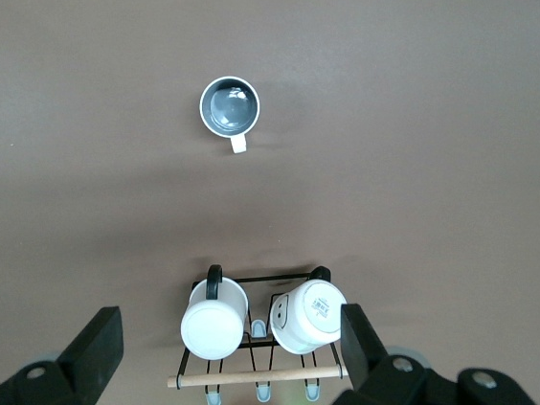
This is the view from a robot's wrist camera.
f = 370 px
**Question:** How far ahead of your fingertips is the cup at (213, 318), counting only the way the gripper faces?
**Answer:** 31.4 cm

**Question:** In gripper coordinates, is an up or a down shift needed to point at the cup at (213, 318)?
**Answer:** down

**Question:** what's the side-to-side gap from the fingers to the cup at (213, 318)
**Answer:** 4.3 cm to the left

